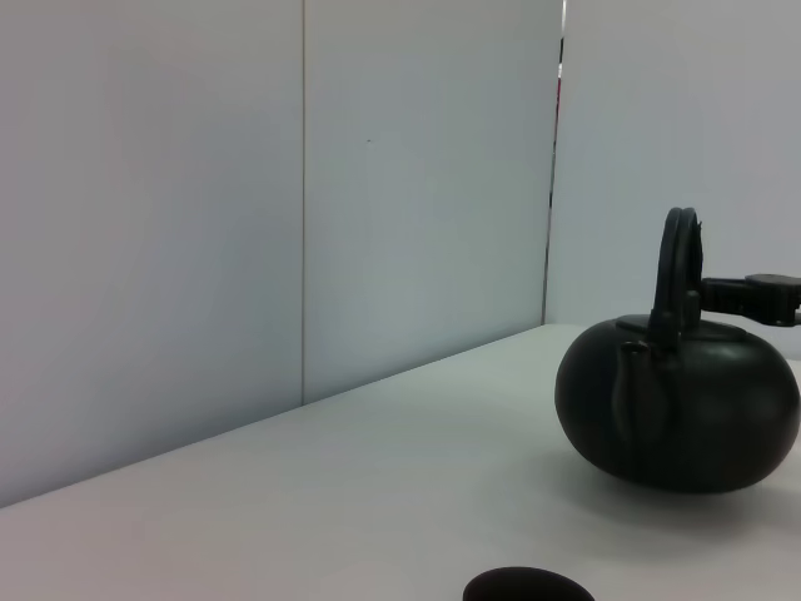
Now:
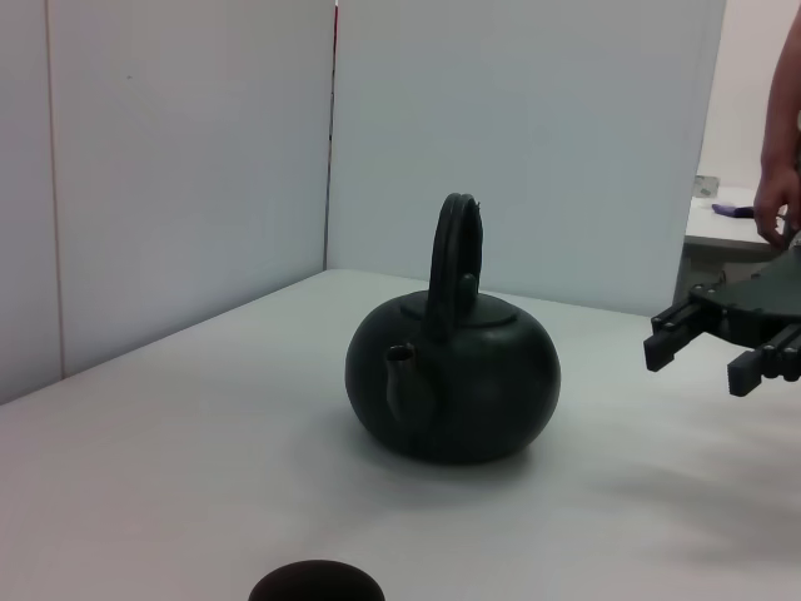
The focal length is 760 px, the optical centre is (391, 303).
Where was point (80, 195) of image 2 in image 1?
[324, 244]
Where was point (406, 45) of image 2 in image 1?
[630, 102]
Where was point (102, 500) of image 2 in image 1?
[331, 505]
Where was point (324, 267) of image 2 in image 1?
[542, 321]
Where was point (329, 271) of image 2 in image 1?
[547, 325]
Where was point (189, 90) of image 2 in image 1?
[420, 152]
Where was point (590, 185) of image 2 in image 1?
out of view
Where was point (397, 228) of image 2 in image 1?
[618, 283]
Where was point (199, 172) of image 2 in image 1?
[426, 225]
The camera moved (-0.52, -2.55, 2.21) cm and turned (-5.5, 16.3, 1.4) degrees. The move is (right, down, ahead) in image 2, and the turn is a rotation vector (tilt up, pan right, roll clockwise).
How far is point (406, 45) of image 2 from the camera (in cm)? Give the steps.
Match in image 1: (630, 102)
Lens distortion: small
Without the rotation = (630, 102) rotated by (5.5, -16.3, -1.4) degrees = (404, 29)
Parallax in y = 29 - 45 = -16 px
Pixels from centre = 29 - 303 = -274 px
Depth = (focal length * move down - pixels from centre * move ahead) / parallax = (760 * (-2.55) - (-274) * 2.21) / (-16) = (-1938 - (-605.54)) / (-16) = -1332.46 / (-16) = 83.3 cm
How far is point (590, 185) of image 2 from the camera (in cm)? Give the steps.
Match in image 1: out of view, so can't triangulate
Estimated depth ≈ 81.6 cm
